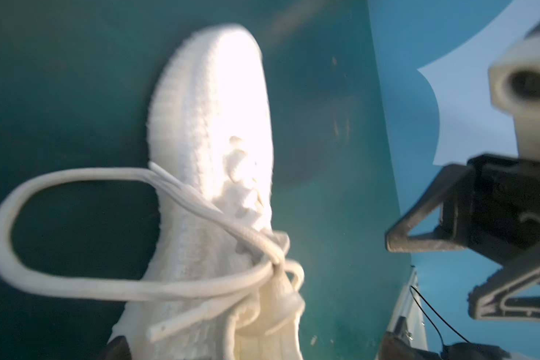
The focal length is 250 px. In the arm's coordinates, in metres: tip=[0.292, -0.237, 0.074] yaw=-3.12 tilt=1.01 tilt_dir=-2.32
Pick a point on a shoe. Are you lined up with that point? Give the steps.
Shoe: pixel (207, 325)
Going straight down, the gripper lands at: (239, 334)
Gap right in the image ≈ -0.011 m
Gap up in the image ≈ 0.004 m
Image right, in the arm's axes = (cos(yaw), sin(yaw)) = (cos(-3.12), sin(-3.12)) = (-1.000, -0.022)
Image up, in the arm's axes = (-sin(yaw), cos(yaw)) = (0.022, -1.000)
Move = gap right * image right + gap up * image up = -0.011 * (-1.000, -0.022) + 0.004 * (0.022, -1.000) = (0.011, -0.004) m
Goal = tip + move = (0.292, -0.237) + (0.011, -0.004) = (0.303, -0.241) m
Length of the move = sqrt(0.011^2 + (-0.004)^2) = 0.012 m
Lined up (within 0.02 m)? 0.012 < 0.02, so yes
